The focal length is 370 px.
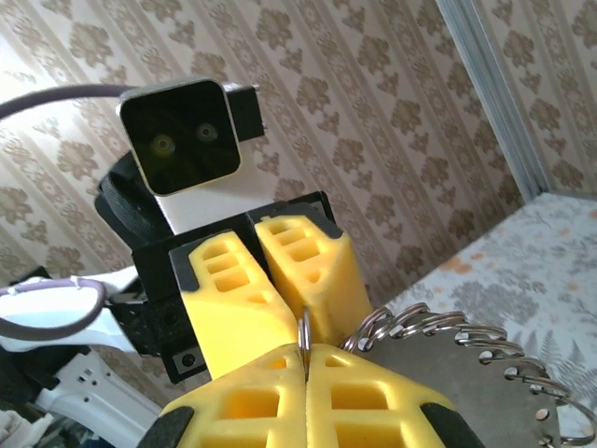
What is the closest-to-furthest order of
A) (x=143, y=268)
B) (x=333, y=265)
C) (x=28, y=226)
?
(x=333, y=265) < (x=143, y=268) < (x=28, y=226)

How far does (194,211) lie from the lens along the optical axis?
17.3 cm

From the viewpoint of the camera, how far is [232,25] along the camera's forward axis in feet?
2.10

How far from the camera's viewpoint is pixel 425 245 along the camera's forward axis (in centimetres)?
81.0

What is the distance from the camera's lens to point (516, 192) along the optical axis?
823mm

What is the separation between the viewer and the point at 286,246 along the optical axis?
126 mm

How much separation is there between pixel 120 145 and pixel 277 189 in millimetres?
295

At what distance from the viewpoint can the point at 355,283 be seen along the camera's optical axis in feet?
0.39

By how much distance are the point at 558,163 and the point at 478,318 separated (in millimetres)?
392

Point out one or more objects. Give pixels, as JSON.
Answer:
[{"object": "keyring", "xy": [304, 327]}]

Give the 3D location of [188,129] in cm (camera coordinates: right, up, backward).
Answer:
(-4.8, 4.1, -15.6)

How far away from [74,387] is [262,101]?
0.53 meters

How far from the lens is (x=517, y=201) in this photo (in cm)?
82.9

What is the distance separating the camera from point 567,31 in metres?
0.56

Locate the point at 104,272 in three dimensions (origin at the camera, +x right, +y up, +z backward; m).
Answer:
(-0.376, -0.093, -0.693)

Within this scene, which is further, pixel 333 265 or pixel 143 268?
pixel 143 268

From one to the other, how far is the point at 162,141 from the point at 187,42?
1.885ft
